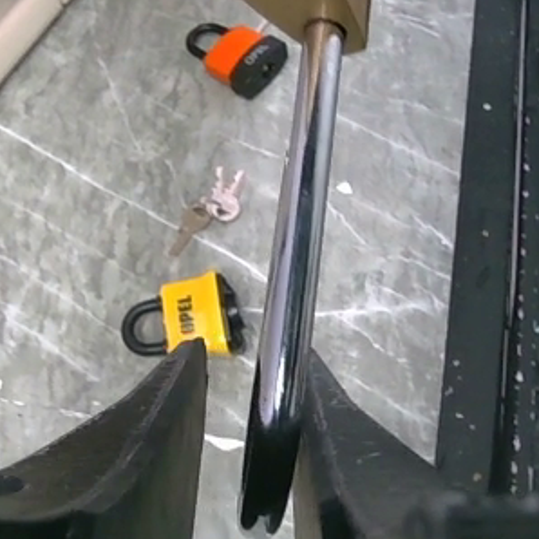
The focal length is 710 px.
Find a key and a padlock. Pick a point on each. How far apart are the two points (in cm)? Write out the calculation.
Key: pixel (196, 217), depth ~ 45.4 cm
Padlock: pixel (245, 56), depth ~ 47.7 cm
Offset across the image ~ 11.5 cm
Depth offset = 47.7 - 45.4 = 2.3 cm
Straight-line distance = sqrt(offset across the image**2 + depth offset**2) = sqrt(11.5**2 + 2.3**2) = 11.7 cm
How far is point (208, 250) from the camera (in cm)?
44.3
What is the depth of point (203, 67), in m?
0.505
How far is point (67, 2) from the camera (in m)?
0.536
